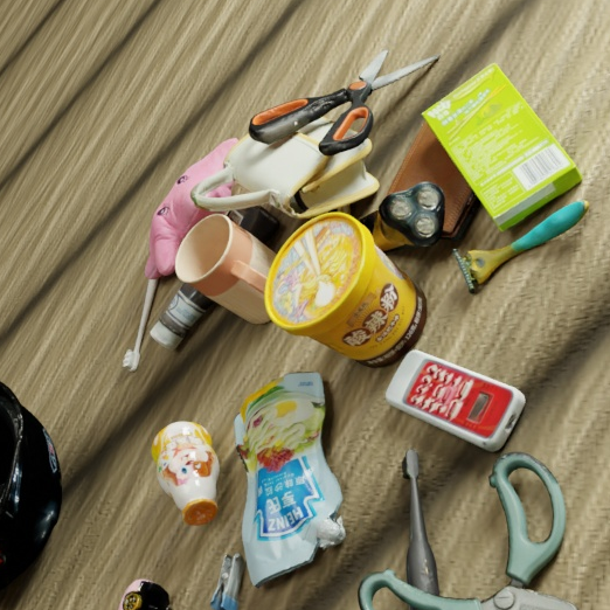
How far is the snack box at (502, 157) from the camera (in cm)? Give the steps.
Opposite edges: (460, 85), (543, 205)
Actual span parallel to the image plane ≈ 13.5 cm
Span in the image = sqrt((543 - 460)^2 + (205 - 85)^2) = 146 px
Focal length ≈ 1070 px
Depth = focal length * actual span / span in the image = 1070 * 13.5 / 146 = 98.9 cm
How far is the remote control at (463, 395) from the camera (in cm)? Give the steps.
Opposite edges: (396, 370), (515, 425)
Actual span parallel to the image plane ≈ 11.1 cm
Span in the image = sqrt((515 - 396)^2 + (425 - 370)^2) = 131 px
Depth = focal length * actual span / span in the image = 1070 * 11.1 / 131 = 90.7 cm
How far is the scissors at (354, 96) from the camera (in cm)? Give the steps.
Opposite edges: (264, 144), (437, 57)
Actual span parallel to the image plane ≈ 20.6 cm
Span in the image = sqrt((437 - 264)^2 + (144 - 57)^2) = 194 px
Depth = focal length * actual span / span in the image = 1070 * 20.6 / 194 = 113.6 cm
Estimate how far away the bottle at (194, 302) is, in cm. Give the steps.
Opposite edges: (266, 210), (153, 340)
Actual span parallel to the image plane ≈ 19.9 cm
Span in the image = sqrt((266 - 153)^2 + (340 - 210)^2) = 172 px
Depth = focal length * actual span / span in the image = 1070 * 19.9 / 172 = 123.8 cm
